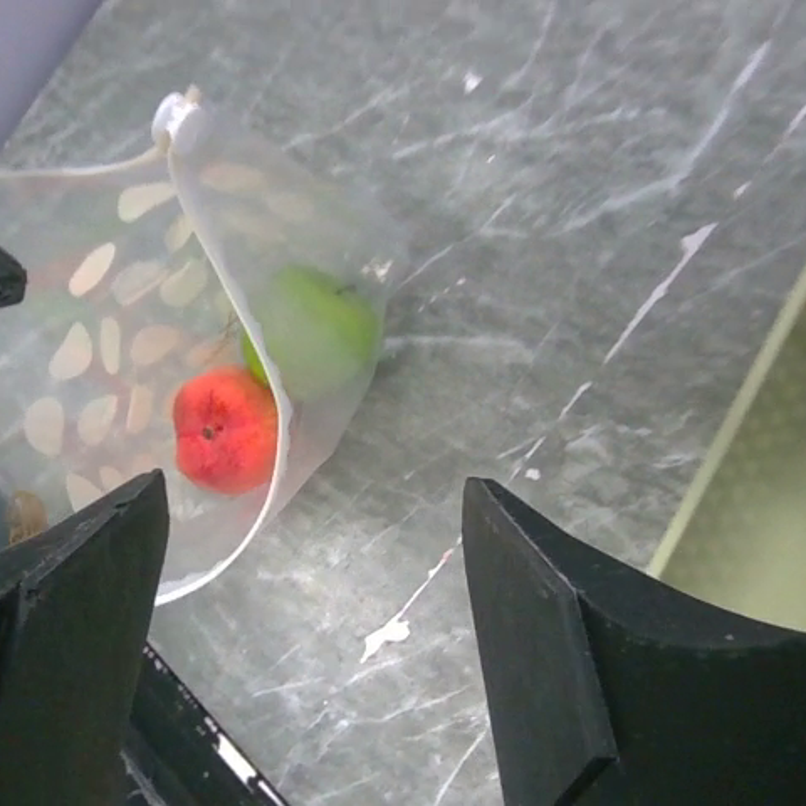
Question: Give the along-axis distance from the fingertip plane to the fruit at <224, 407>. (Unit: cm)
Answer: Approx. 19.1 cm

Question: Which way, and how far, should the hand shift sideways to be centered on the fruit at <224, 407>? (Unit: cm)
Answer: Left 6.5 cm

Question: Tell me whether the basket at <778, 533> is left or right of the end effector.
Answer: Right

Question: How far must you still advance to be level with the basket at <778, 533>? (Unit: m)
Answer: Approx. 0.110 m

